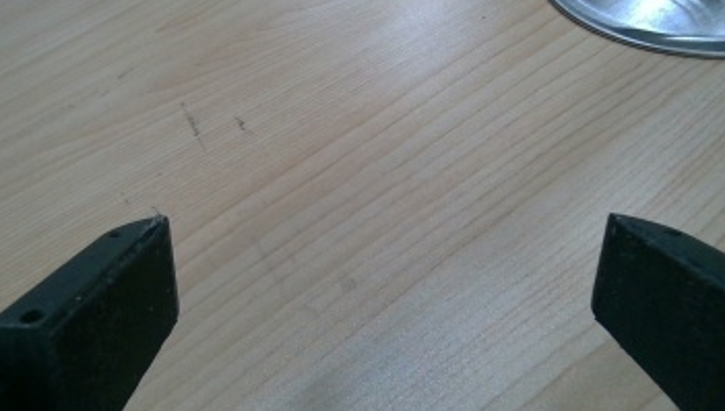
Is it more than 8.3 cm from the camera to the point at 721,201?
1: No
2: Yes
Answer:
2
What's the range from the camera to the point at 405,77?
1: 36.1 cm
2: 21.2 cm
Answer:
2
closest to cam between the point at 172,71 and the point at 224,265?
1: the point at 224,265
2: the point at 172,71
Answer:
1
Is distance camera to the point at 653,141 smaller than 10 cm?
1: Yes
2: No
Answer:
2
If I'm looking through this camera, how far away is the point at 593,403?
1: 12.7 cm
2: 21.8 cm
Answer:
1
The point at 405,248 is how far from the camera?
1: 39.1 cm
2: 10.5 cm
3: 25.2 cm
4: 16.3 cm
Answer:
4
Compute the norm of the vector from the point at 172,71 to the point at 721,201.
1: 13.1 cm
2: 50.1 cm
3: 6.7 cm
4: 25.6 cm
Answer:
4
